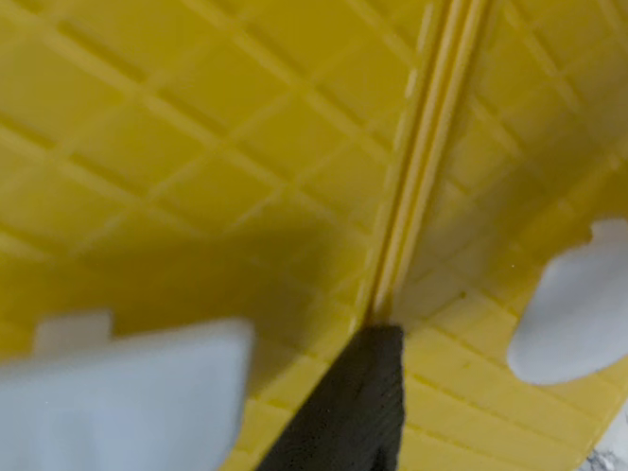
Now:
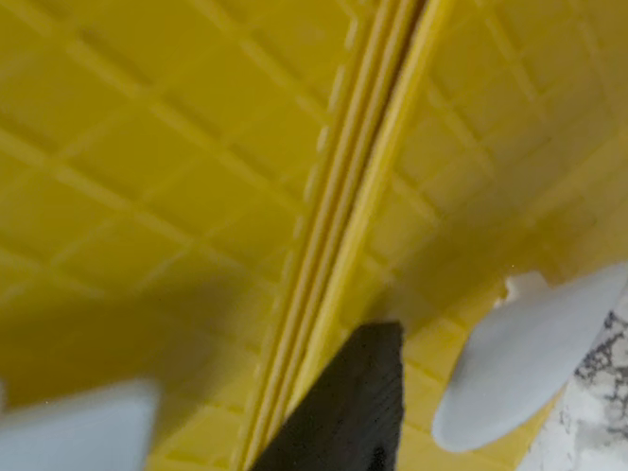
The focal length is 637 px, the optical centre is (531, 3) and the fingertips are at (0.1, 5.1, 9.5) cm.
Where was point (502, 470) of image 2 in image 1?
[594, 425]
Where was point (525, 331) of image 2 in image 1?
[606, 278]
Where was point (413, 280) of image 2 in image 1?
[495, 213]
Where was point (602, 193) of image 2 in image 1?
out of view
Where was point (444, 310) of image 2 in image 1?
[526, 248]
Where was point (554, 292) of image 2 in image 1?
out of view
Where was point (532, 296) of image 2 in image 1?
[616, 243]
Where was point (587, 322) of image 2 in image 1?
out of view
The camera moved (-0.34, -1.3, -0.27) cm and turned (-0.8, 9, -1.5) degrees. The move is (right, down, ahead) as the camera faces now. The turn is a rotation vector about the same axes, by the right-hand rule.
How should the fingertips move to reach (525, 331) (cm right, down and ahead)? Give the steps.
Match in image 1: (606, 278)
Lens distortion: small
With the camera's turn undone = (606, 278) rotated by (0.8, -9, 1.5) degrees = (498, 267)
Shift in y = 267 - 331 = -64 px
Pixels from centre = 267 - 3 = 264 px
Depth = (focal length * move down - pixels from centre * move ahead) / shift = (637 * (-1.3) - 264 * (-0.27)) / (-64) = (-828.1 - (-71.28)) / (-64) = -756.82 / (-64) = 11.8 cm
Right of the camera: about -0.1 cm
Down from the camera: about 5.7 cm
From the fingertips = (right, down, depth) - fingertips = (-0.1, 5.7, 11.8) - (0.1, 5.1, 9.5) = (-0.2, 0.6, 2.3) cm
Is that point where the fingertips would close? no
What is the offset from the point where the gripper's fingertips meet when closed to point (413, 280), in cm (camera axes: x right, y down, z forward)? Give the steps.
Match in image 1: (495, 213)
Lens distortion: small
With the camera's turn undone = (495, 213) rotated by (0.8, -9, 1.5) degrees = (388, 205)
Shift in y = 205 - 280 = -75 px
Pixels from centre = 205 - 3 = 202 px
Depth = (focal length * move down - pixels from centre * move ahead) / shift = (637 * (-1.3) - 202 * (-0.27)) / (-75) = (-828.1 - (-54.54)) / (-75) = -773.56 / (-75) = 10.3 cm
Right of the camera: about -1.9 cm
Down from the camera: about 4.2 cm
From the fingertips = (right, down, depth) - fingertips = (-1.9, 4.2, 10.3) - (0.1, 5.1, 9.5) = (-2.0, -0.9, 0.8) cm
Is that point where the fingertips would close? maybe
